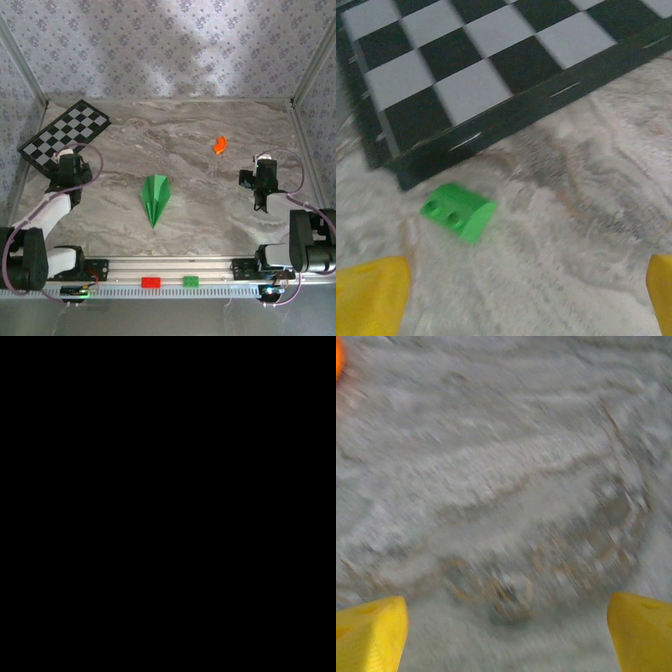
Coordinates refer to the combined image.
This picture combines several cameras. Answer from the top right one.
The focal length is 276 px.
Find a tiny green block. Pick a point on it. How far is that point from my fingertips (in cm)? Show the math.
Where the fingertips would meet: at (526, 271), depth ≈ 9.3 cm
Tiny green block: at (459, 212), depth ≈ 16.1 cm
Ahead = object depth − fingertip depth = 16.1 − 9.3 = 6.8 cm
Right of the fingertips ≈ -3.9 cm
Down from the fingertips ≈ -0.9 cm
Total distance = √(ahead² + right² + down²) = √(6.8² + (-3.9)² + (-0.9)²) = 7.9 cm
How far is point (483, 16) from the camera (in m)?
0.211
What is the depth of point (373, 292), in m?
0.074
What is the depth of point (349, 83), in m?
0.200
